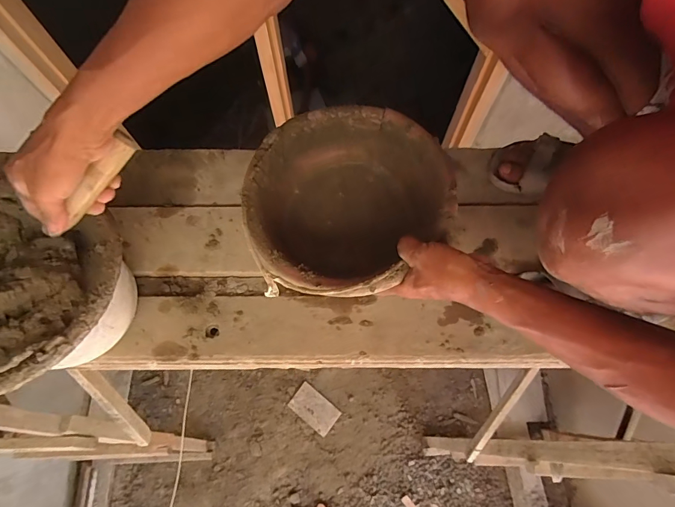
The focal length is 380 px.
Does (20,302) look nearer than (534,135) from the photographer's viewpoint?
Yes

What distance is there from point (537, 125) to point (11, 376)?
1312 millimetres

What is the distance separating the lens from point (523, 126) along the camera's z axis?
114.8 centimetres

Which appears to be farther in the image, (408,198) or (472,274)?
(408,198)

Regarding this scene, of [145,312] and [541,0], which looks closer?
[541,0]

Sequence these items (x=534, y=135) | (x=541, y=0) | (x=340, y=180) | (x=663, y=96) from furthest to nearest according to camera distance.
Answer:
(x=534, y=135) → (x=340, y=180) → (x=663, y=96) → (x=541, y=0)

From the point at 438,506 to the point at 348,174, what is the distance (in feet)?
7.766

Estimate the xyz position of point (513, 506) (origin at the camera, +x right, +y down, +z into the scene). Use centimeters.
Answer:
(103.9, 149.4, 222.9)

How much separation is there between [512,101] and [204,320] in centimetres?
100.0

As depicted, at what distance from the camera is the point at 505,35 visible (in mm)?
388

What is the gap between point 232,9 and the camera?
0.307 metres

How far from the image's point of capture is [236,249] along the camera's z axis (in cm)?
58.5

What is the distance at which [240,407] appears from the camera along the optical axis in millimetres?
2456

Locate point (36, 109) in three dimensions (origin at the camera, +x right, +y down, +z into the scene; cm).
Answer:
(-78.4, -37.5, 98.3)

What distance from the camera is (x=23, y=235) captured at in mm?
475

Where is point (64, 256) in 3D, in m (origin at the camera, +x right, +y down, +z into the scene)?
(-0.315, 0.003, 0.435)

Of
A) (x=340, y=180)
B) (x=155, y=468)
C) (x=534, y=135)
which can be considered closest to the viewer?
(x=340, y=180)

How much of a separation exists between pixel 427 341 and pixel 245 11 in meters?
0.441

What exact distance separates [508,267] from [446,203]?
0.211m

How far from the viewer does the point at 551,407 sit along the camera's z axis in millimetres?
2435

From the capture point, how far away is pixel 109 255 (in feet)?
1.387

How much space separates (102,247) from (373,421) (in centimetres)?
231.6

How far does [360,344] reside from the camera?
0.531 metres
